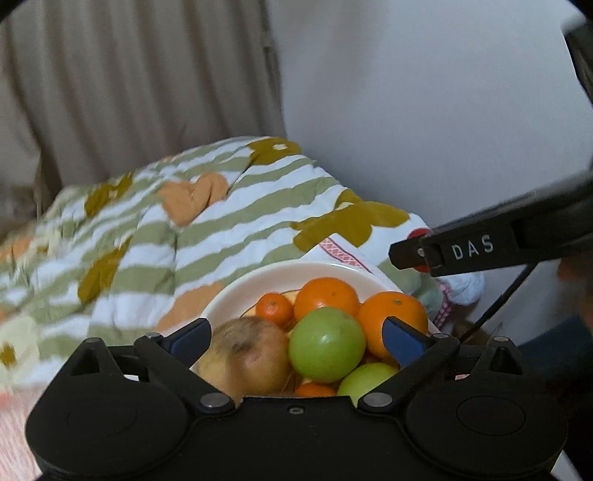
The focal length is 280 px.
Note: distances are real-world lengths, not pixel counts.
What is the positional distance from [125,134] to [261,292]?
3.762ft

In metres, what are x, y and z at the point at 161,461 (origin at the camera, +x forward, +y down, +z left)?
(0.038, 0.039, 0.026)

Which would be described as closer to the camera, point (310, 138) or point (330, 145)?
point (330, 145)

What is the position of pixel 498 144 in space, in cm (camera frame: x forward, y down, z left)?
(43.4, -24.0, -42.3)

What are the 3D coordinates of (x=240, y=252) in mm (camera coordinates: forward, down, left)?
(559, -12, 117)

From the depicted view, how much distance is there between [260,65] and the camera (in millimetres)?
990

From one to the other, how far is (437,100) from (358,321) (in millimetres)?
600

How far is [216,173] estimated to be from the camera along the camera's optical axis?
0.778 metres

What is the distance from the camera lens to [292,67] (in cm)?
90.9

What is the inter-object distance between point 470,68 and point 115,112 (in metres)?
1.243

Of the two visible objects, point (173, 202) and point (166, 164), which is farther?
point (166, 164)

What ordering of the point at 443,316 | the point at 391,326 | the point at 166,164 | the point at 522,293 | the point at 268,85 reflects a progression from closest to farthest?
the point at 391,326
the point at 522,293
the point at 443,316
the point at 166,164
the point at 268,85

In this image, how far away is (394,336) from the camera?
0.127 meters

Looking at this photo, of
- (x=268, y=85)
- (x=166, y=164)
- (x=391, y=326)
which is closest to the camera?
(x=391, y=326)

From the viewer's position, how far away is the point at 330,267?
271 millimetres

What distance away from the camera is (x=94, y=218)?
0.752 metres

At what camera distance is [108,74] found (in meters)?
0.734

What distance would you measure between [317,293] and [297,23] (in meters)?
1.016

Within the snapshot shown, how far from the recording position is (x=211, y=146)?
3.403ft

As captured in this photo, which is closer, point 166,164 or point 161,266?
point 161,266

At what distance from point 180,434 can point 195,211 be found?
731 mm

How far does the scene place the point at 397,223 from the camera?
0.483 meters

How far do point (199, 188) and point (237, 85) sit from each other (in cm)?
68.0
